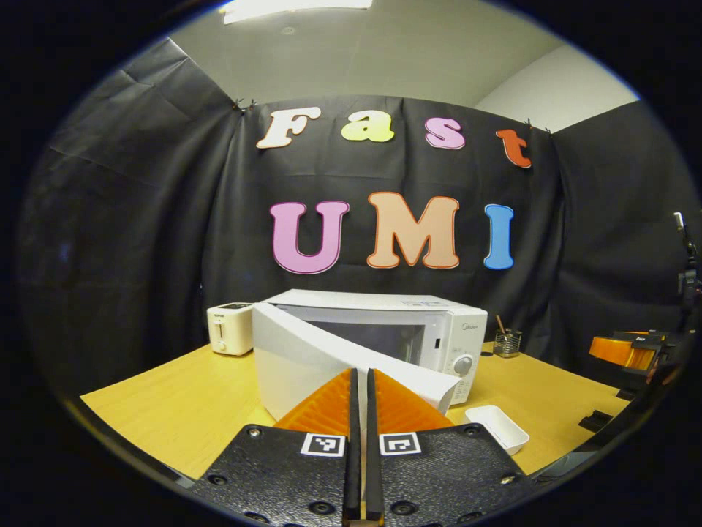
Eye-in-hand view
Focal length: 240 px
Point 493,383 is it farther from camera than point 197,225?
no
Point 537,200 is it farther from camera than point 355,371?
yes
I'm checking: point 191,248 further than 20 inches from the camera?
yes
